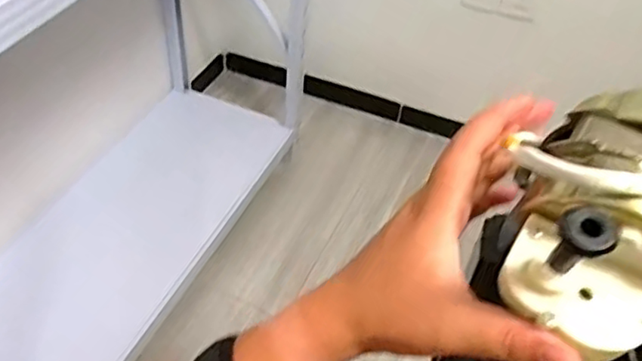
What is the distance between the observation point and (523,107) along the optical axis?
1.085 feet

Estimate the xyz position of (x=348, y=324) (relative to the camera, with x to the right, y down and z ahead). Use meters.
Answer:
(0.012, 0.074, 0.316)

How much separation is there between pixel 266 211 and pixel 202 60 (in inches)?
20.83

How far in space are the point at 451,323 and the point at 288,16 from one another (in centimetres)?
121.5

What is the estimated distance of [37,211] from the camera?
1.34 metres

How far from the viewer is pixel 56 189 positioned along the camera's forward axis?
1367 millimetres

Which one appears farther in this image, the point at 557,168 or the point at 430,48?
the point at 430,48

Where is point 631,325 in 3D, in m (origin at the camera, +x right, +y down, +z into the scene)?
(0.123, 0.058, 0.266)

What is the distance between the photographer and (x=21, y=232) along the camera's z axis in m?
1.30

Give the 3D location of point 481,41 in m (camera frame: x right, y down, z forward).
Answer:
(0.399, -0.357, 1.586)

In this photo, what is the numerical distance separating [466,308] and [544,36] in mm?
1412

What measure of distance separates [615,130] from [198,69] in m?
1.69

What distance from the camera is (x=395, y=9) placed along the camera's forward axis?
157.3cm

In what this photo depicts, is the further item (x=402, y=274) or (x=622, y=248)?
(x=402, y=274)

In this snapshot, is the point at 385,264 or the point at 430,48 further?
the point at 430,48

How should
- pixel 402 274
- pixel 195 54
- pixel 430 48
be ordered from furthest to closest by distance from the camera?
1. pixel 195 54
2. pixel 430 48
3. pixel 402 274

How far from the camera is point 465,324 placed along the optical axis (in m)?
0.29

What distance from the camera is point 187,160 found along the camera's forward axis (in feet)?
5.56

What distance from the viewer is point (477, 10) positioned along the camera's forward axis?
1554 mm

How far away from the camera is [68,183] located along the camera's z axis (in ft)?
4.59

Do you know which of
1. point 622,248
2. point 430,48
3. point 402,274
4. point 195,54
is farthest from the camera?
point 195,54

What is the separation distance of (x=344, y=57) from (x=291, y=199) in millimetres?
430

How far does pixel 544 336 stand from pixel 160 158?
1488mm
